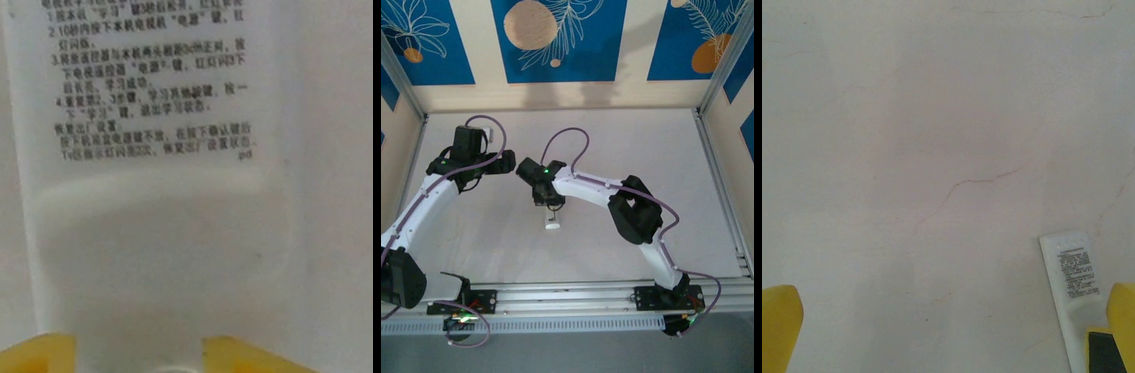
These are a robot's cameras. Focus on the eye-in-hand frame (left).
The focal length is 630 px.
Question: is the remote control located at (138,0) behind the spot at pixel (335,60) depth-wise
Answer: no

Question: Of the spot at pixel (363,261) and the spot at pixel (226,10), is the latter farther from the camera?
Answer: no

Question: What distance is the spot at pixel (367,25) from the camera at in millimeters? Digits only.
Answer: 115

Question: If I drew a straight line from the spot at pixel (367,25) to the remote control located at (138,0), how long would it be in millimeters? Digits only.
Answer: 45

Question: Find the real distance, not the image one, between the spot at pixel (363,261) and the spot at pixel (226,10). [millimeters] Digits only.
Answer: 58

Question: i need the depth for the spot at pixel (239,76)
[millimeters] Digits only.
Answer: 99

Question: Estimate how far from the lens the spot at pixel (194,338) is. [millimeters] Digits only.
Answer: 109

Question: i need the depth for the spot at pixel (239,156)
[millimeters] Digits only.
Answer: 102

